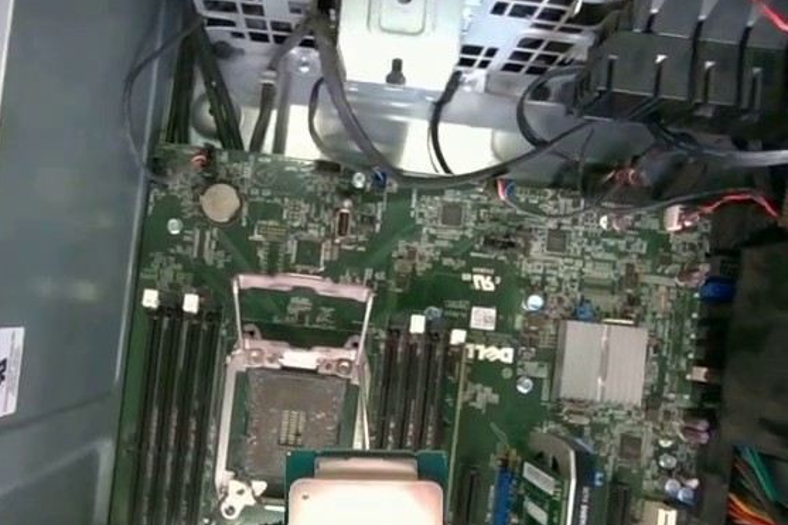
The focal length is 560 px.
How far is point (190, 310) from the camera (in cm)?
28.1
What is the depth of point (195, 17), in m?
0.29
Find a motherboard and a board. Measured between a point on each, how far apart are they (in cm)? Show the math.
Motherboard: at (494, 336), depth ≈ 30.0 cm
Board: at (491, 273), depth ≈ 30.1 cm
Difference across the image ≈ 3.3 cm
Depth difference = 30.1 - 30.0 = 0.1 cm
Distance = sqrt(difference across the image^2 + depth difference^2) = sqrt(3.3^2 + 0.1^2) = 3.3 cm
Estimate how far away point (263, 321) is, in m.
0.30
